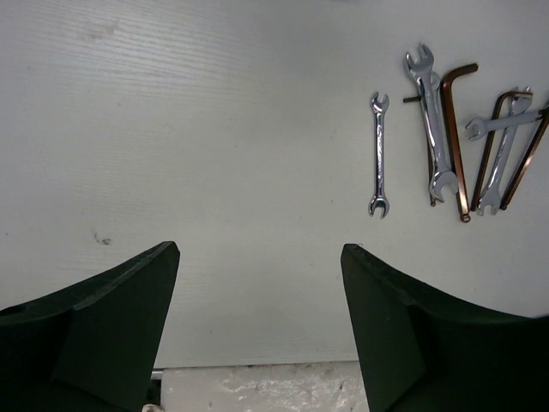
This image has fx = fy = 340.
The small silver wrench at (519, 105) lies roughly 0.405 m from the fingertips.
